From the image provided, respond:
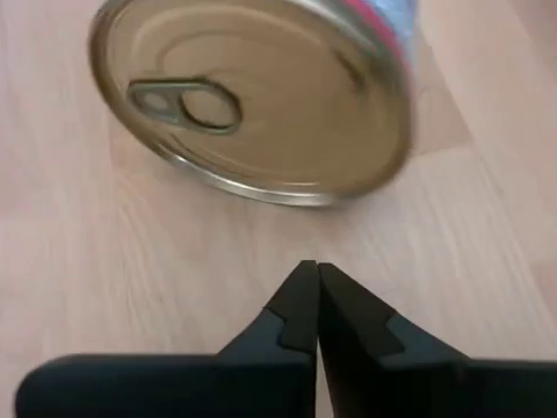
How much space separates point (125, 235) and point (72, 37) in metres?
0.10

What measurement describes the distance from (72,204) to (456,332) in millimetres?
145

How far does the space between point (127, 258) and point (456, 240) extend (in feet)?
0.39

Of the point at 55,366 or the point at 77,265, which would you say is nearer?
the point at 55,366

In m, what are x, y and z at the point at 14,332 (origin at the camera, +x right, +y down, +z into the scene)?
(-0.089, 0.042, 0.127)

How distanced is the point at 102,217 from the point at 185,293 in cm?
4.3

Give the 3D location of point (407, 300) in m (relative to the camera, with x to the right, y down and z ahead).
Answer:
(0.045, 0.031, 0.127)

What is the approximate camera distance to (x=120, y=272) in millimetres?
133

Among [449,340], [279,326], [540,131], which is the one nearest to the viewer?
[279,326]

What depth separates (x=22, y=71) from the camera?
0.16 m

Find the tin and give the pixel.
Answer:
(254, 102)

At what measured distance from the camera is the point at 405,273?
130mm

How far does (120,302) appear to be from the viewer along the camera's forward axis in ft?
0.42

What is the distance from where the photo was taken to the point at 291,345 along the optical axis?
0.196 ft

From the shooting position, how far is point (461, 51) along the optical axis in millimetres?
163

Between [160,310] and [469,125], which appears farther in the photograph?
[469,125]

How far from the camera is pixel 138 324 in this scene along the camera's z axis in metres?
0.13

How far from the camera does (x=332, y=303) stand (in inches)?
3.22
